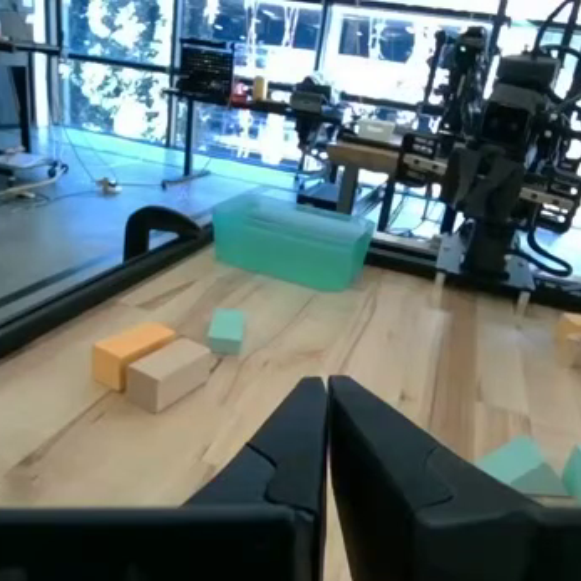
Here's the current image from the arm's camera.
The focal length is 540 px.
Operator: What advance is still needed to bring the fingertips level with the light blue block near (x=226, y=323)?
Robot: 14.4 in.
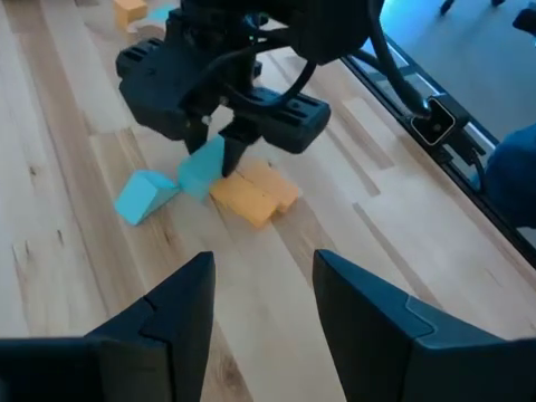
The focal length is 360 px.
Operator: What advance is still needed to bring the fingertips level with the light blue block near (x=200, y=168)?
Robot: 9.1 in.
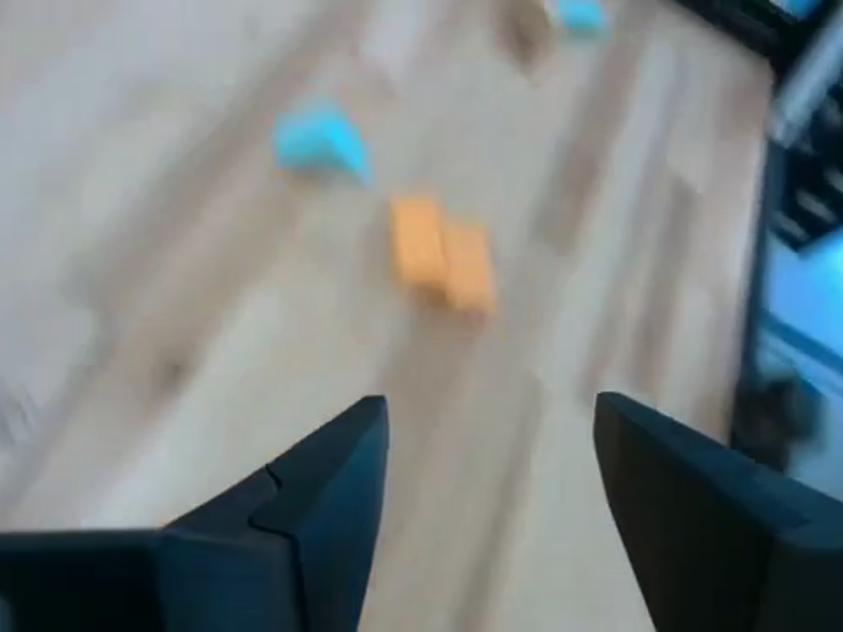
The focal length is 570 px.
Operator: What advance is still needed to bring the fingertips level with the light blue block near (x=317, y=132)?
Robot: 11.3 in.
